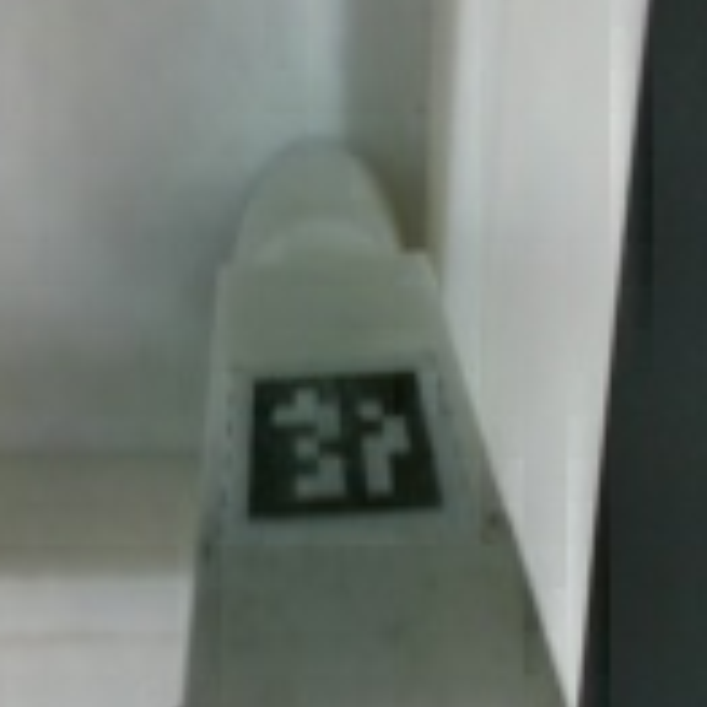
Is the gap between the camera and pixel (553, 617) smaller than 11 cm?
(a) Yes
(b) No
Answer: (b) No
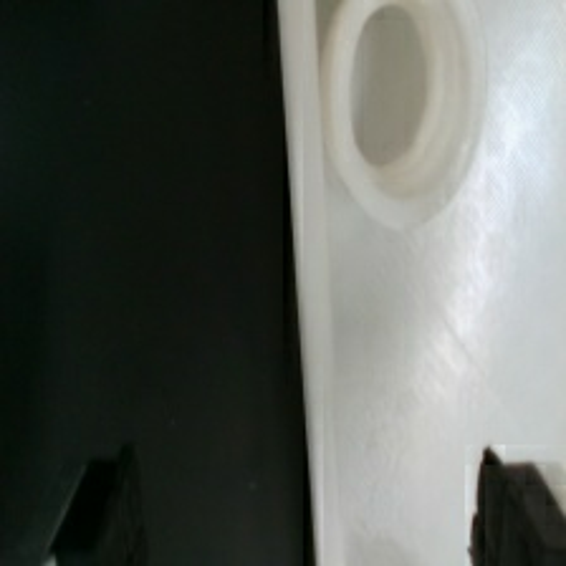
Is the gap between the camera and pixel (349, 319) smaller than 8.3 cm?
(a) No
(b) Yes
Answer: (a) No
